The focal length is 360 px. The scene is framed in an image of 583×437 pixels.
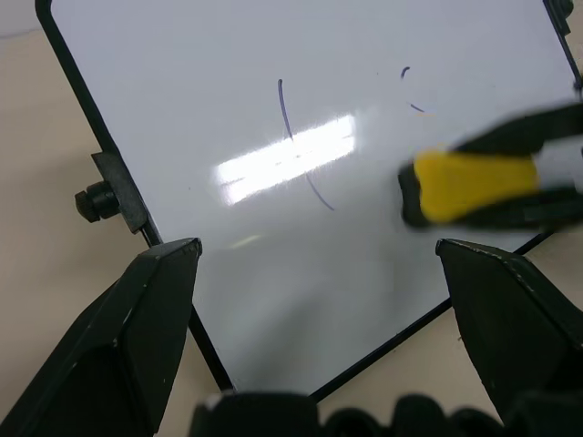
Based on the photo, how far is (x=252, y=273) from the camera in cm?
15.4

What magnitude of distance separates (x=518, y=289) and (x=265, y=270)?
0.335 feet

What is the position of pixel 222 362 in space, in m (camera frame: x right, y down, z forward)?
(-0.028, 0.058, 0.146)

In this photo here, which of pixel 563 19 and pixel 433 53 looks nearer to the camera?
pixel 433 53

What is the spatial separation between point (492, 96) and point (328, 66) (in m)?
0.105

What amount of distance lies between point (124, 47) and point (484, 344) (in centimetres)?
16.3

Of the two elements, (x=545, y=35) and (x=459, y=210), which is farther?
(x=545, y=35)

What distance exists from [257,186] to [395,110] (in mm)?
85

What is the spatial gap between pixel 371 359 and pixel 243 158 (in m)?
0.108

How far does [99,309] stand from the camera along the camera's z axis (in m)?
0.065

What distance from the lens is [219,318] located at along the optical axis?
147 mm

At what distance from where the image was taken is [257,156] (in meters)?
0.160

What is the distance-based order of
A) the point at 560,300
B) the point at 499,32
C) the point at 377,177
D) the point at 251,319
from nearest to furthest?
the point at 560,300, the point at 251,319, the point at 377,177, the point at 499,32

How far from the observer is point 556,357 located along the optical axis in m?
0.062

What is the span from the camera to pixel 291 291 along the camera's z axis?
158 millimetres

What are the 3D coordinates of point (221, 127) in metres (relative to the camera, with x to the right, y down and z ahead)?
(-0.030, -0.041, 0.156)

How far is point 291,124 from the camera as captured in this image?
0.166 meters

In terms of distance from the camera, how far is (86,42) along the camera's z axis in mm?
141

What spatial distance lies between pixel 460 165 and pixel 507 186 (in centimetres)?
2.4

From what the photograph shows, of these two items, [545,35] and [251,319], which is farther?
[545,35]

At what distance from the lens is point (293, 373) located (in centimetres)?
15.5

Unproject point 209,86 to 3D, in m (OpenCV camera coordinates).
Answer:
(-0.035, -0.058, 0.156)

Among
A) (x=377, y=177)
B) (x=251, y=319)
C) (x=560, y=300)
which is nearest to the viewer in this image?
(x=560, y=300)
